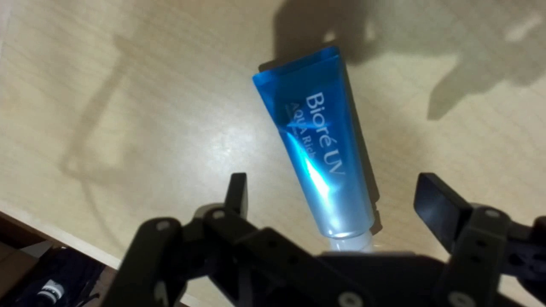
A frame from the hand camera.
which is nearer, the surface at (421,201) or the surface at (153,94) surface at (421,201)
How much greater is the camera distance to the surface at (119,198) than to the surface at (291,104)? (Unit: mm) Roughly is fine. Digits only. 66
For the log: distance between the surface at (153,94) and the surface at (425,210)? (Unit: mm) Roughly is fine. Digits only. 180
